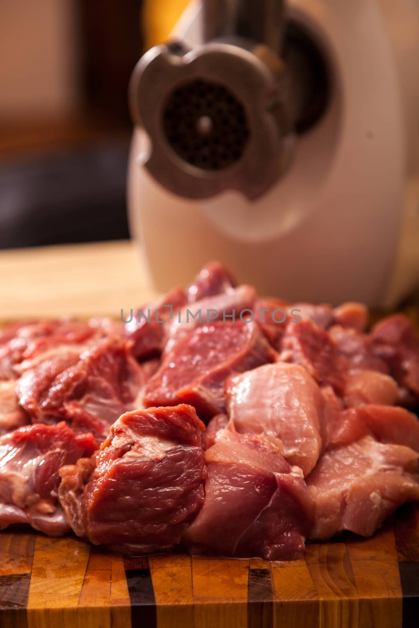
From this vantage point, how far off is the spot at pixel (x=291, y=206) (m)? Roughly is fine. 0.58
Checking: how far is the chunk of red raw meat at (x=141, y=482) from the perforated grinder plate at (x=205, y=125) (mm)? 198
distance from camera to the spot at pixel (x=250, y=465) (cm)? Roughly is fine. 40
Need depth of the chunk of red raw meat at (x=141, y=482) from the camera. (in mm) 397
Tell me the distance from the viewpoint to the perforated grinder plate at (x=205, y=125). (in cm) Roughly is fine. 52
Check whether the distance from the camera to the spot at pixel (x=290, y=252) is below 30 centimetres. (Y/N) N
